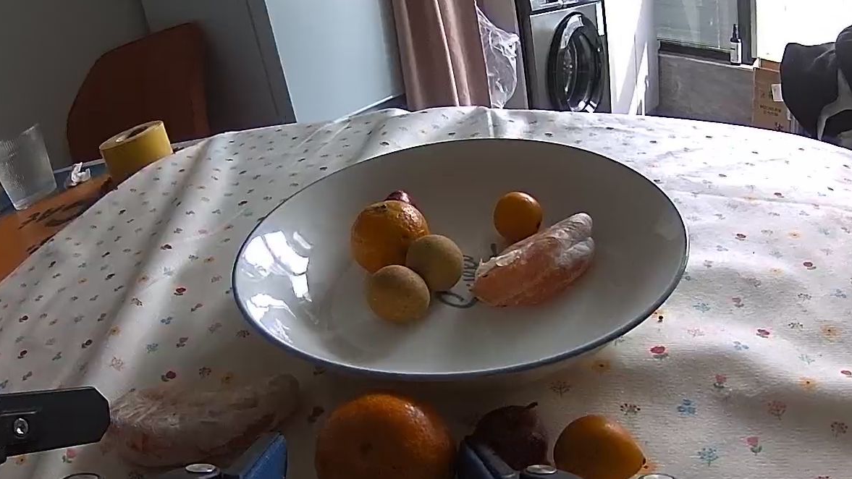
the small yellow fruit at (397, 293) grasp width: 2.7 cm
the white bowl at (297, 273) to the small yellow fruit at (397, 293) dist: 6.1 cm
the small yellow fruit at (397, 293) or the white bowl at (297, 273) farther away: the white bowl
